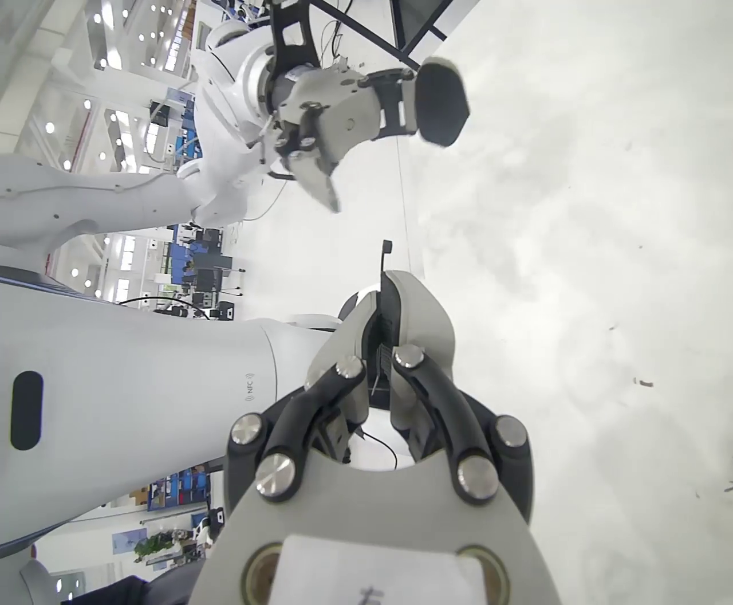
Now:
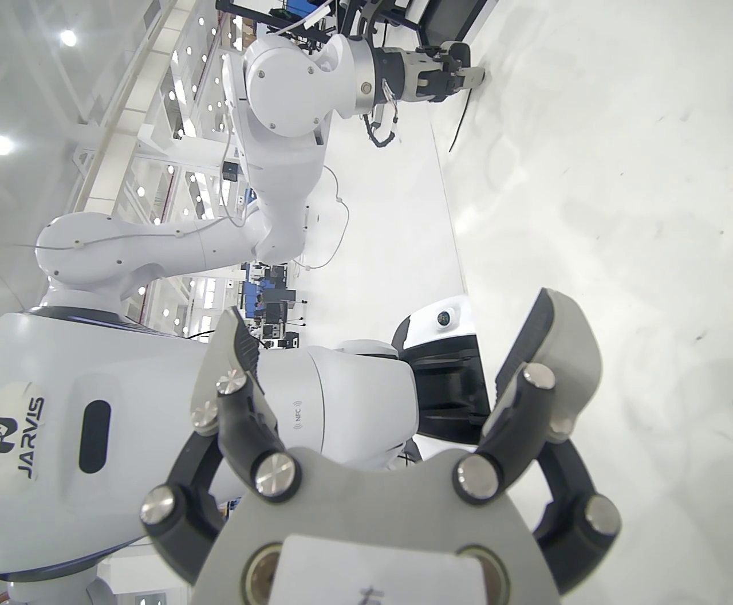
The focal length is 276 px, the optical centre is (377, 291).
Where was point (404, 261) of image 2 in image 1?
[352, 238]
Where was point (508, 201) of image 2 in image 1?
[469, 195]
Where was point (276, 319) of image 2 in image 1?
[209, 287]
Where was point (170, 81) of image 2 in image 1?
[98, 2]
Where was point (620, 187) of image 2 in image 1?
[565, 197]
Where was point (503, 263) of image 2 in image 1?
[459, 252]
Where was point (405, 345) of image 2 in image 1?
[352, 320]
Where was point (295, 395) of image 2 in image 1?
[247, 368]
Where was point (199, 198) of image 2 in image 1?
[120, 141]
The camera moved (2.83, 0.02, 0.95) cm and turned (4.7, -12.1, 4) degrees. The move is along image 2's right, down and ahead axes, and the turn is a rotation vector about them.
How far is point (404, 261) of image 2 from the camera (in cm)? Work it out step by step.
Match in image 1: (352, 238)
Lens distortion: small
With the camera's turn undone = (352, 238) rotated by (-4.7, 12.1, -4) degrees = (408, 261)
Shift in x = 408 − 404 = 4 px, too small to triangulate
Depth by eye ≈ 185.7 cm
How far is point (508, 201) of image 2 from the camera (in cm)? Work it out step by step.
Match in image 1: (469, 195)
Lens distortion: small
With the camera's turn undone = (469, 195) rotated by (-4.7, 12.1, -4) degrees = (529, 203)
Shift in x = 529 − 508 = 21 px
Pixels from centre = 529 − 377 = 152 px
Depth = (focal length × move right − pixels from centre × move ahead) ÷ shift = (276 × 2.83 − 152 × 0.95) ÷ 21 = (781.08 − 144.4) ÷ 21 = 636.68 ÷ 21 = 30.3 cm
